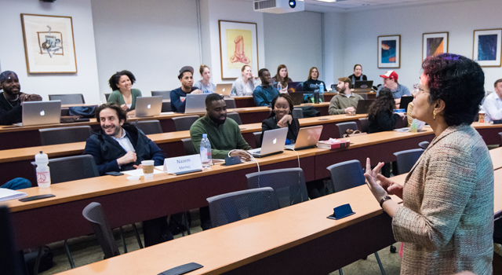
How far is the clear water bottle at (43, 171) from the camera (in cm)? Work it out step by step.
Endpoints: (41, 150), (44, 187)
Real span ≈ 23.2 cm
Span in the image = √((44 - 41)² + (187 - 150)²) = 37 px
Focal length ≈ 390 px
Depth = focal length × real span / span in the image = 390 × 23.2 / 37 = 244.5 cm
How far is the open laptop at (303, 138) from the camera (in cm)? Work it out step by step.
Endpoints: (285, 148), (322, 125)
Real span ≈ 38.5 cm
Span in the image = √((322 - 285)² + (148 - 125)²) = 44 px
Depth = focal length × real span / span in the image = 390 × 38.5 / 44 = 341.2 cm
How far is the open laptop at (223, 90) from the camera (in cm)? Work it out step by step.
Endpoints: (215, 89), (231, 89)
Real span ≈ 31.6 cm
Span in the image = 231 - 215 = 16 px
Depth = focal length × real span / span in the image = 390 × 31.6 / 16 = 770.2 cm
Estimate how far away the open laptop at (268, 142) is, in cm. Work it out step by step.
Endpoints: (248, 150), (285, 142)
Real span ≈ 31.2 cm
Span in the image = √((285 - 248)² + (150 - 142)²) = 38 px
Depth = focal length × real span / span in the image = 390 × 31.2 / 38 = 320.2 cm
